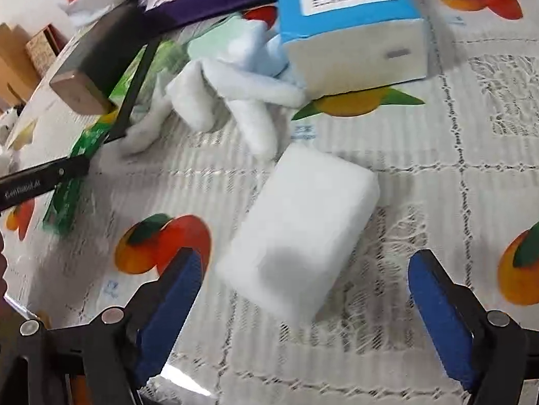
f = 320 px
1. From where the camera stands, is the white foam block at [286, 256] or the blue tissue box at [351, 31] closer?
That's the white foam block.
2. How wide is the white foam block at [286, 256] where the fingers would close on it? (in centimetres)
I'd put it at 5.3 cm.
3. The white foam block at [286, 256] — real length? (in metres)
Looks like 0.081 m.
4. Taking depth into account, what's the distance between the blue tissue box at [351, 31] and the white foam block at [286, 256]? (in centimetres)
It comes to 12.9 cm.
